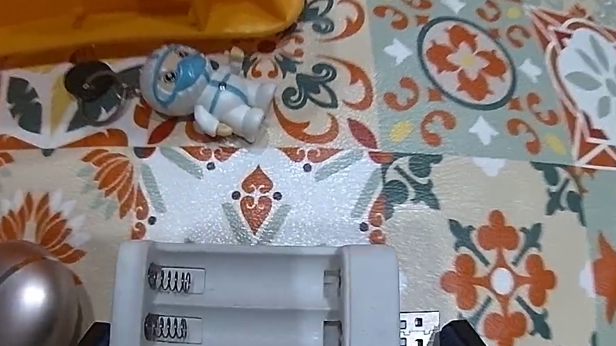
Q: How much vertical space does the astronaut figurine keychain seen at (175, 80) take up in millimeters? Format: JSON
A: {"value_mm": 26}
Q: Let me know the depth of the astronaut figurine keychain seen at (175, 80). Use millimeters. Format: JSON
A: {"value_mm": 145}
